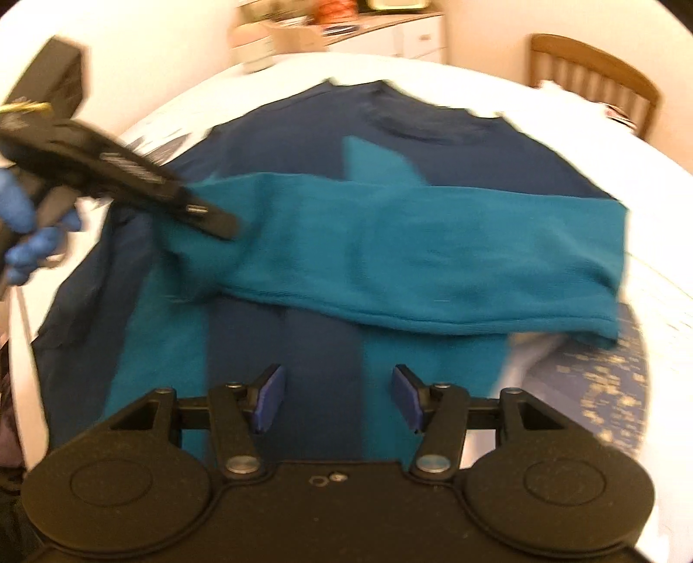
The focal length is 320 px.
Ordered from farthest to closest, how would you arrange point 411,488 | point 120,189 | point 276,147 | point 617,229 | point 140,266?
point 276,147 > point 140,266 > point 617,229 > point 120,189 > point 411,488

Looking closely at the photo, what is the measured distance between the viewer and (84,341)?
0.22 m

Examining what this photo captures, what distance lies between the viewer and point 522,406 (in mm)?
80

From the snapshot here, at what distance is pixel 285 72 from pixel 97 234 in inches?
18.27

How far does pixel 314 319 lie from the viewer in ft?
0.64

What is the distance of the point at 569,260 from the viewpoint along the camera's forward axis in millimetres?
184

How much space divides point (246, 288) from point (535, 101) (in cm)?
46.4

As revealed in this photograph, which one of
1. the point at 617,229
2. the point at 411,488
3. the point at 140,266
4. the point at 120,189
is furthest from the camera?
the point at 140,266

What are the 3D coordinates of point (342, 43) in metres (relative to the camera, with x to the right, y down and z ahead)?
(-0.011, -0.588, 0.572)

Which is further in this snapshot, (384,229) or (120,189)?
(384,229)

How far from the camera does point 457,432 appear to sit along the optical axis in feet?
0.22

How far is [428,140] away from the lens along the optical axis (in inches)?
11.67

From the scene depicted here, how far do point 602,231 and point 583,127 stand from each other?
23.4 cm

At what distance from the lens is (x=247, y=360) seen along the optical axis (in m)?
0.19

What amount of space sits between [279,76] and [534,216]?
0.56 metres

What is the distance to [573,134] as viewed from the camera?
0.30 metres

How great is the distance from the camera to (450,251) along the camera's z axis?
0.21 metres

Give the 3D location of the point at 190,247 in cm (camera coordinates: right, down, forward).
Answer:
(-9.8, -3.1, 18.3)

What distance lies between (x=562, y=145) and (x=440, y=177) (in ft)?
0.62

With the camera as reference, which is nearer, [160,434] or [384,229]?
[160,434]

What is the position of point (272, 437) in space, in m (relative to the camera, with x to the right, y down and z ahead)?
(-0.040, 0.075, 0.158)

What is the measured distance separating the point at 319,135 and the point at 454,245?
0.690 feet

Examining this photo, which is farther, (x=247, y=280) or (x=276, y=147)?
(x=276, y=147)
